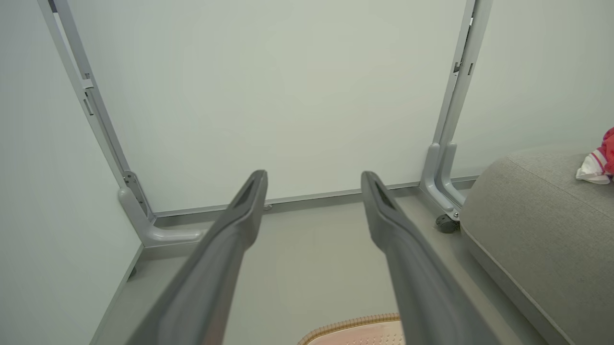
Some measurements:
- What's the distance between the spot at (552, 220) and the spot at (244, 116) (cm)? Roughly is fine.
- 67 cm
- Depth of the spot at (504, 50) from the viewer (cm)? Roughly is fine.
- 65 cm
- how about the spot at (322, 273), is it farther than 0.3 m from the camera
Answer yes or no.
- yes
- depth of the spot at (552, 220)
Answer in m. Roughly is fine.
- 0.39 m
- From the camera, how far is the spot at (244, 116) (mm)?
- 605 mm
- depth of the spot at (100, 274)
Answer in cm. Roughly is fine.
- 44 cm
